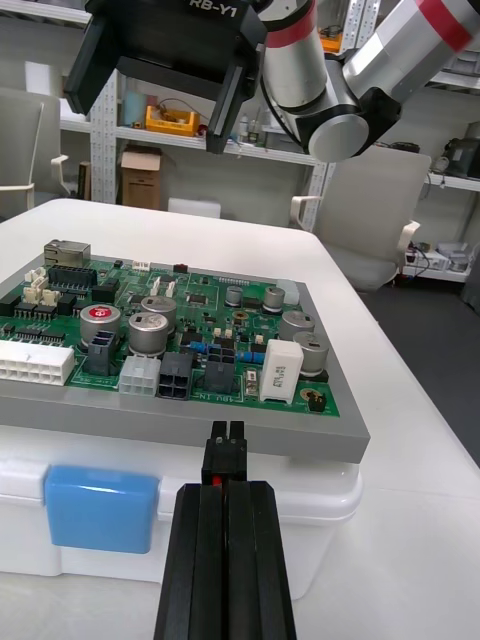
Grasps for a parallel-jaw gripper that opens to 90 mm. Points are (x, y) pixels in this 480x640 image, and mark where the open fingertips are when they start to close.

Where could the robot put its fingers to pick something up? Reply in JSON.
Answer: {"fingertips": [[243, 378], [310, 391]]}

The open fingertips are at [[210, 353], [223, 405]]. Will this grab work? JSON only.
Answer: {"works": true}

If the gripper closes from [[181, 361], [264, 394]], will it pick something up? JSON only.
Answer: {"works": false, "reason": "blocked"}

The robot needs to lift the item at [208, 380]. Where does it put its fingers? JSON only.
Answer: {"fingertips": [[217, 346], [226, 418]]}

